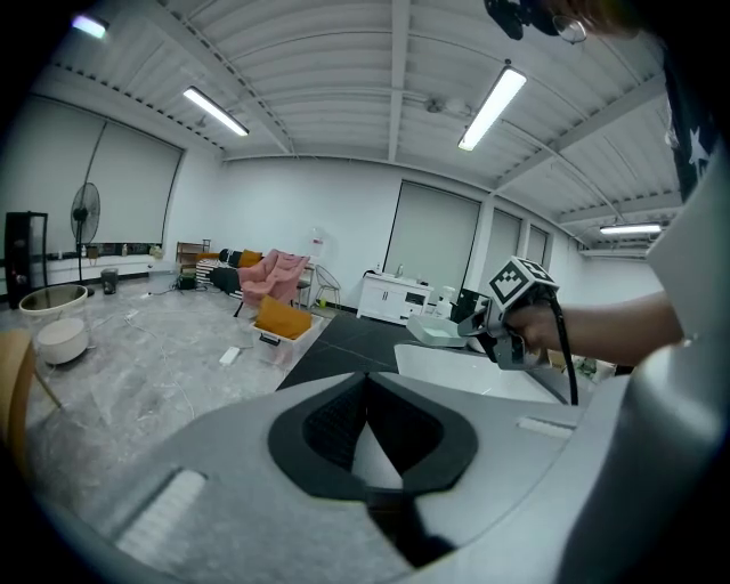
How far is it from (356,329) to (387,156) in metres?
3.204

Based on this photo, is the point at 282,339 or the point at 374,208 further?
the point at 374,208

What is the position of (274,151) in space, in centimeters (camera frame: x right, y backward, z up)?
(-180.7, -264.8, 282.6)

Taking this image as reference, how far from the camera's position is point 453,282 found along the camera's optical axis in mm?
3067

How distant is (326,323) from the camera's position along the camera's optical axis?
7.849ft

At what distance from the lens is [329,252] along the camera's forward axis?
3006 mm

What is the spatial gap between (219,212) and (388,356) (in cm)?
470.5

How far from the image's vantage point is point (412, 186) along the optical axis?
2882 mm

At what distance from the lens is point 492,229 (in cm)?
282.0

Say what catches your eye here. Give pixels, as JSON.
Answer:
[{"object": "standing fan", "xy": [83, 210]}, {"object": "white ribbed ceiling", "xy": [341, 81]}]

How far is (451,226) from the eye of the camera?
115.60 inches

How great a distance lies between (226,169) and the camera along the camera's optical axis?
2.892 meters

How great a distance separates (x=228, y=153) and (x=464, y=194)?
523.1cm

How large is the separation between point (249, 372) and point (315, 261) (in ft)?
7.095

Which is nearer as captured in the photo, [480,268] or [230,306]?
[230,306]

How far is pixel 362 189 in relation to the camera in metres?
2.852

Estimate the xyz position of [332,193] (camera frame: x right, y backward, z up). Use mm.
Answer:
(-586, -2883, 1808)

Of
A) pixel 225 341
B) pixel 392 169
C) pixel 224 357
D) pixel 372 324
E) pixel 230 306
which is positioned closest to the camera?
pixel 372 324
